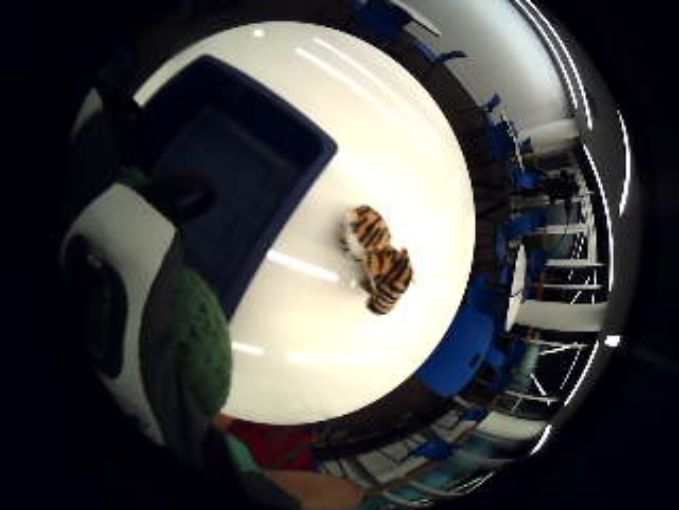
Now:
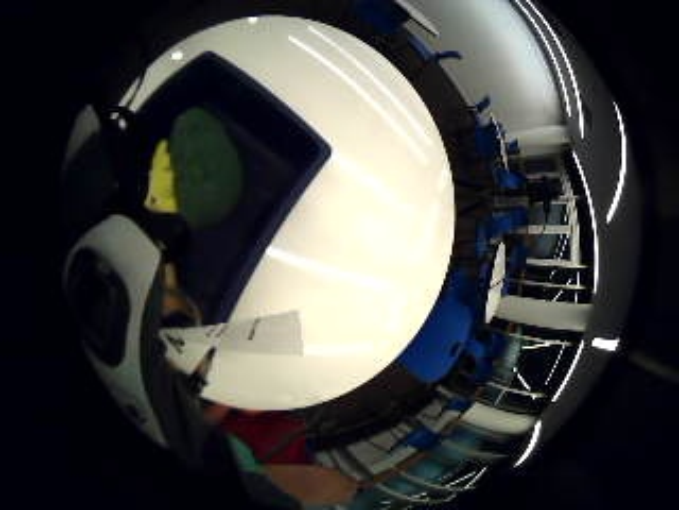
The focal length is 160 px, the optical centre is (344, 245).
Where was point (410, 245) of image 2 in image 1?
[427, 249]
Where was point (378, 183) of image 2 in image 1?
[389, 182]
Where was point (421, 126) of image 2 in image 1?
[429, 125]
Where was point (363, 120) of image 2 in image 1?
[370, 117]
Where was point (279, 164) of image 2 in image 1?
[280, 164]
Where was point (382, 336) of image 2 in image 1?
[398, 350]
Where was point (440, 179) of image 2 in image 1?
[456, 180]
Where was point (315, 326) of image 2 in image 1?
[321, 337]
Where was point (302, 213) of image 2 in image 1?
[306, 214]
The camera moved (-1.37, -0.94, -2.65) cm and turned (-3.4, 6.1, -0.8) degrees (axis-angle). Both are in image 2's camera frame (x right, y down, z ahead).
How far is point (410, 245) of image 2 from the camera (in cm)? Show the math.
In image 1: (427, 249)
Lens distortion: small
With the camera's turn undone = (427, 249) rotated by (3.4, -6.1, 0.8) degrees = (406, 241)
Disparity in x = 406 - 410 = -4 px, too small to triangulate
Estimated depth ≈ 40.4 cm
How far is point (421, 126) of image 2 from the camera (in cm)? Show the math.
In image 1: (429, 125)
Lens distortion: too large to triangulate
Estimated depth ≈ 38.8 cm
